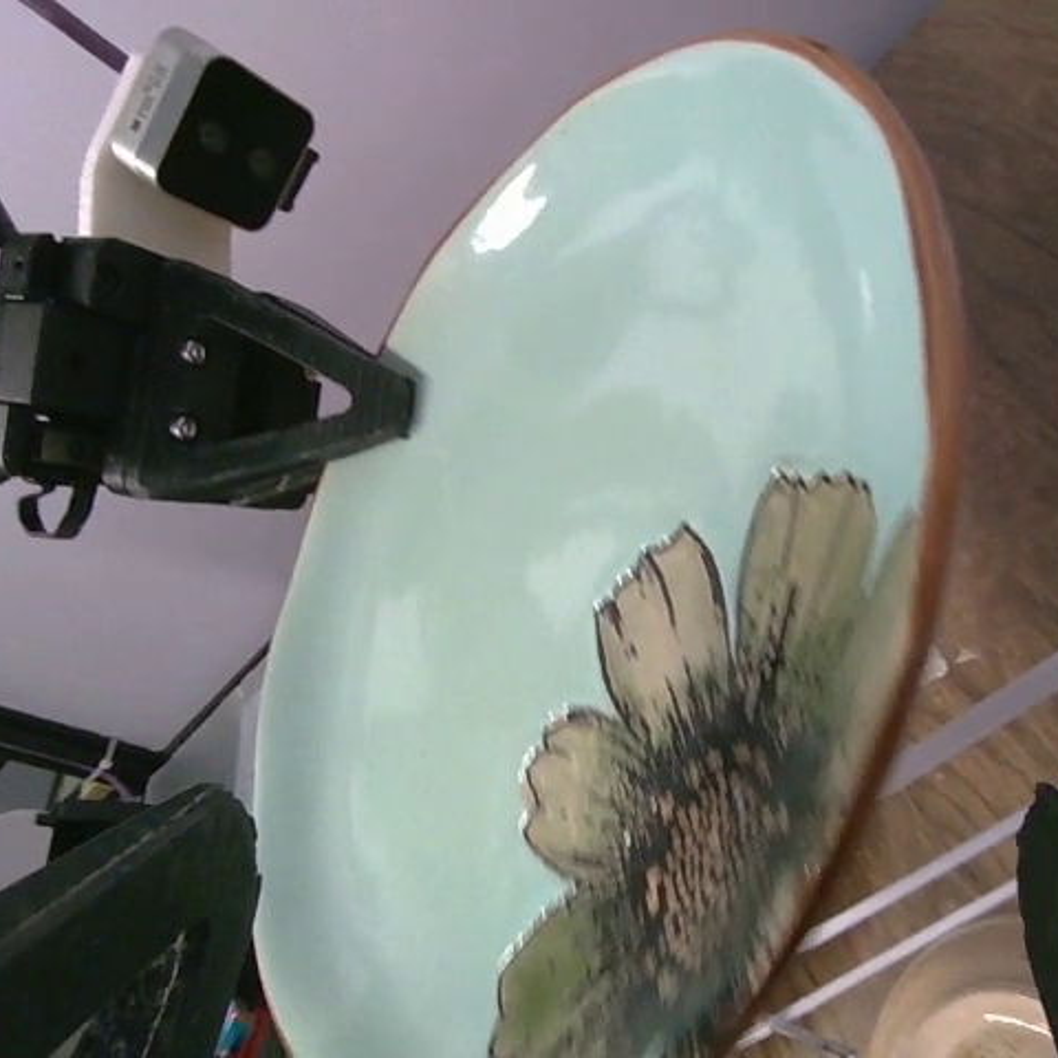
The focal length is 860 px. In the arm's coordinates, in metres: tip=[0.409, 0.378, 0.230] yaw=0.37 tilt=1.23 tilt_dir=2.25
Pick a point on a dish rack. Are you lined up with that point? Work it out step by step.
Dish rack: at (860, 986)
Going straight down, the gripper lands at: (678, 856)
Error right in the picture ≈ -0.084 m (measured in the arm's xy plane; from this camera angle, the point appears right of the landing spot)
Error up in the picture ≈ 0.027 m (measured in the arm's xy plane; from this camera angle, the point appears below the landing spot)
Picture right, in the arm's axes = (cos(yaw), sin(yaw)) = (cos(0.37), sin(0.37)) = (0.932, 0.362)
Picture up, in the arm's axes = (-sin(yaw), cos(yaw)) = (-0.362, 0.932)
Move = error right · picture right + error up · picture up = -0.084 · (0.932, 0.362) + 0.027 · (-0.362, 0.932) = (-0.088, -0.005) m
Target = tip + move = (0.409, 0.378) + (-0.088, -0.005) = (0.321, 0.373) m
Distance to move = √((-0.088)² + (-0.005)²) = 0.088 m
Lined up (within 0.02 m)? 0.088 ≥ 0.02, so no
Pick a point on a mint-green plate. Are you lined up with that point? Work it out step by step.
Mint-green plate: at (488, 589)
Going straight down, the gripper lands at: (678, 856)
Error right in the picture ≈ -0.064 m
Error up in the picture ≈ 0.075 m
Picture right, in the arm's axes = (cos(yaw), sin(yaw)) = (cos(0.37), sin(0.37)) = (0.932, 0.362)
Picture up, in the arm's axes = (-sin(yaw), cos(yaw)) = (-0.362, 0.932)
Move = error right · picture right + error up · picture up = -0.064 · (0.932, 0.362) + 0.075 · (-0.362, 0.932) = (-0.087, 0.047) m
Target = tip + move = (0.409, 0.378) + (-0.087, 0.047) = (0.322, 0.425) m
Distance to move = √((-0.087)² + 0.047²) = 0.099 m
Lined up (within 0.02 m)? 0.099 ≥ 0.02, so no
